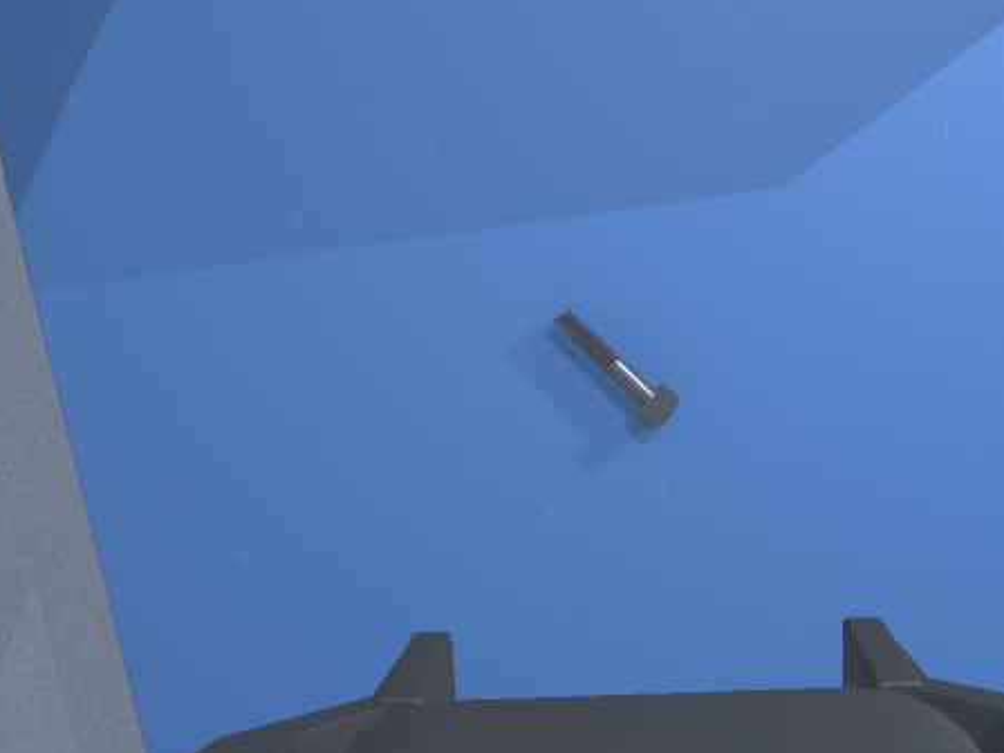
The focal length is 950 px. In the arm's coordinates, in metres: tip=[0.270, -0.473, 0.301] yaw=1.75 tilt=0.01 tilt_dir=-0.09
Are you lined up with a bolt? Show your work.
Bolt: pixel (621, 373)
Where the gripper would land: (638, 365)
Error right in the image ≈ -0.008 m
Error up in the image ≈ -0.001 m
Image right, in the arm's axes = (cos(yaw), sin(yaw)) = (cos(1.75), sin(1.75)) = (-0.178, 0.984)
Image up, in the arm's axes = (-sin(yaw), cos(yaw)) = (-0.984, -0.178)
Move = error right × image right + error up × image up = -0.008 × (-0.178, 0.984) + (-0.001) × (-0.984, -0.178) = (0.002, -0.008) m
Goal = tip + move = (0.270, -0.473) + (0.002, -0.008) = (0.272, -0.481) m
Length of the move = √(0.002² + (-0.008)²) = 0.008 m
Lined up (within 0.02 m)? 0.008 < 0.02, so yes
